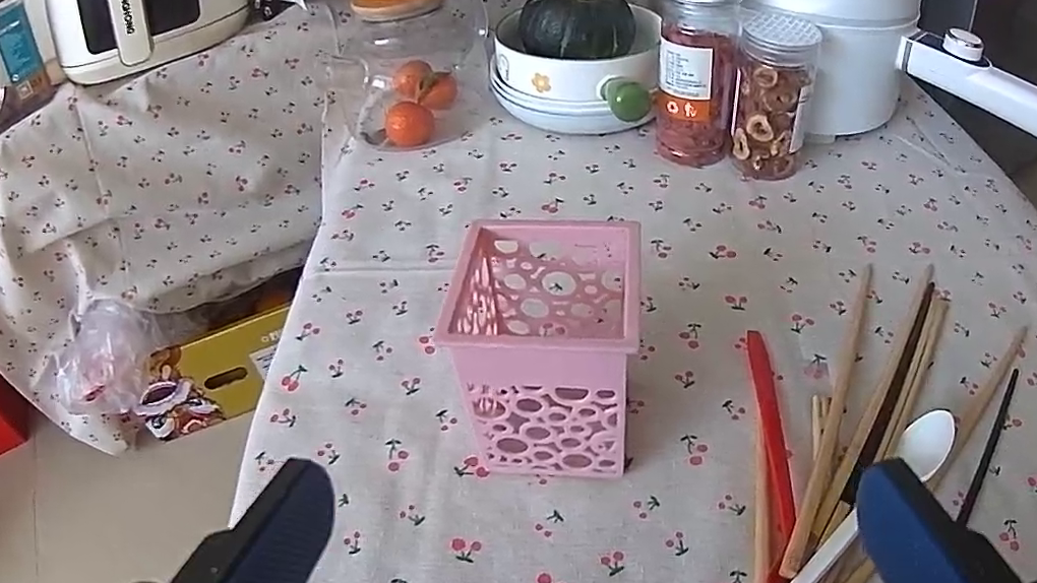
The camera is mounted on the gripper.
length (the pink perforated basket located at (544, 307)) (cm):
11.6
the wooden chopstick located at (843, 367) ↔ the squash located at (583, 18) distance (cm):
33.4
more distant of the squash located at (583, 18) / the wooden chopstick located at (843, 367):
squash
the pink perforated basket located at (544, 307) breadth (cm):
7.0
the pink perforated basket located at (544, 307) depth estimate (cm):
30.2
